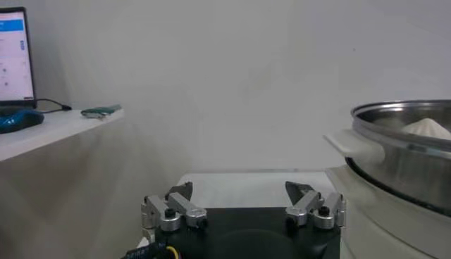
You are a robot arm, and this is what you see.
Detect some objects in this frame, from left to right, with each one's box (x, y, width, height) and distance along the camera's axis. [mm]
1. blue computer mouse: [0, 109, 44, 25]; 398 mm
2. green folded cloth: [81, 105, 41, 14]; 485 mm
3. metal steamer pot: [325, 100, 126, 117]; 229 mm
4. white electric cooking pot: [325, 100, 126, 158]; 244 mm

